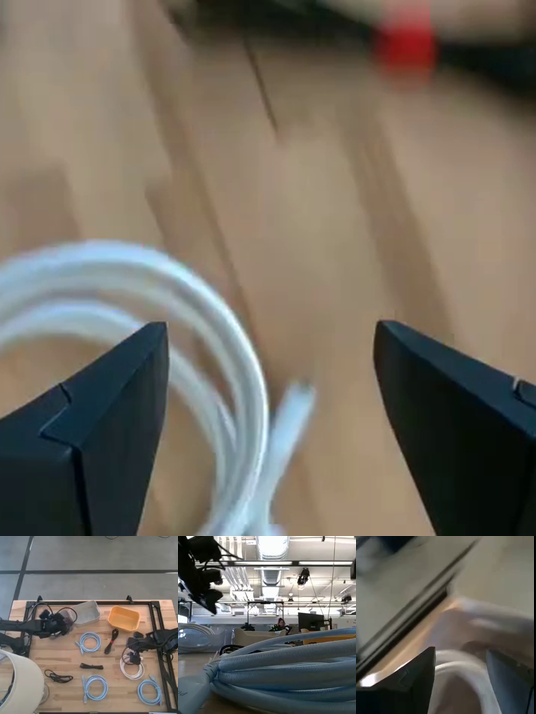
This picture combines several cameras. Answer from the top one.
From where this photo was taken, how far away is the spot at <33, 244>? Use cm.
19
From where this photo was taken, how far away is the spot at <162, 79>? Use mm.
194
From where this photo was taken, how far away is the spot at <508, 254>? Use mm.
189
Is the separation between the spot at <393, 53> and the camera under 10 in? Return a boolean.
True
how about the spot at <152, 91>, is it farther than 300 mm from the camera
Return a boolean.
False
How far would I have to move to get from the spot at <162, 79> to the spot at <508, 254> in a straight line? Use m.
0.15
